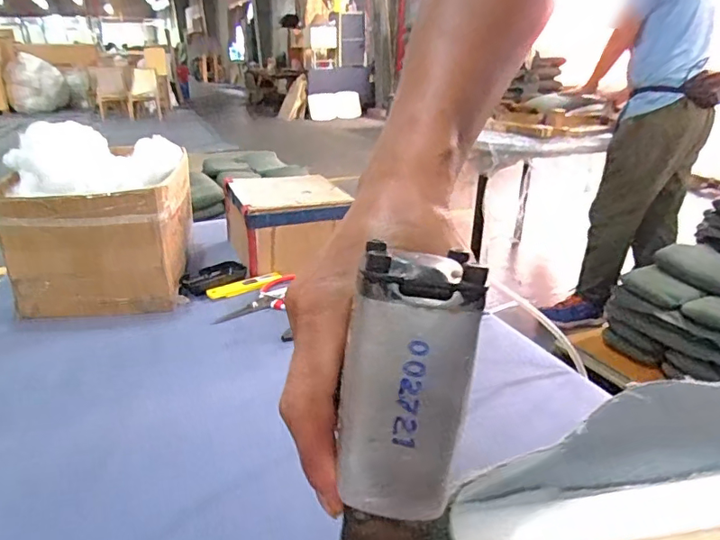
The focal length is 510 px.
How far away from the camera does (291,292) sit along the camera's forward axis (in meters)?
0.23

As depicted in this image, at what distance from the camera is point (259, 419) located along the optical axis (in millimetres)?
547

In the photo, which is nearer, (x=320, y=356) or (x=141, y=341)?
(x=320, y=356)

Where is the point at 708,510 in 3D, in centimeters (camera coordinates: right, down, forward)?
(14.7, 10.3, 23.7)

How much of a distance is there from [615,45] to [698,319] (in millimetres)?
1209

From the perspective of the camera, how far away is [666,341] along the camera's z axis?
66.99 inches

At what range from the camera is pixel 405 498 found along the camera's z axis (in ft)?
0.59

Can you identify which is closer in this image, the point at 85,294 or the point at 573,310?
the point at 85,294

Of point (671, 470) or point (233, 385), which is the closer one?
point (671, 470)

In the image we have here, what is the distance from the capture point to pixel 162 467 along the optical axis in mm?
475

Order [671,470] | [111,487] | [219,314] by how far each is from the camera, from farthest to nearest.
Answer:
[219,314] → [111,487] → [671,470]

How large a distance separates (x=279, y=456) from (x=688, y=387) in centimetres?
36.4

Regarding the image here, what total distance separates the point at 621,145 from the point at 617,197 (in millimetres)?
215

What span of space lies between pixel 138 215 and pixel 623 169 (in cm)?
201.9

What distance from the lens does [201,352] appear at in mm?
674

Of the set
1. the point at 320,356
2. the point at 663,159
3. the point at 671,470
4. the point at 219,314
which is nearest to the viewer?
the point at 320,356

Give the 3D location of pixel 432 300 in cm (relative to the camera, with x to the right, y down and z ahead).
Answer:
(2.2, 1.0, 16.6)

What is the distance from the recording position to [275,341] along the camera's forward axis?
2.345ft

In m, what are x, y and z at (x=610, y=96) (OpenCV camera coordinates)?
(1.114, -0.780, 2.457)

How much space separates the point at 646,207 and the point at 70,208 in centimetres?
217.5

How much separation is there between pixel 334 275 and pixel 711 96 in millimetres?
2369

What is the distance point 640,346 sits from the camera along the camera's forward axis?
68.75 inches

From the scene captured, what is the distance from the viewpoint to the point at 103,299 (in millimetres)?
747
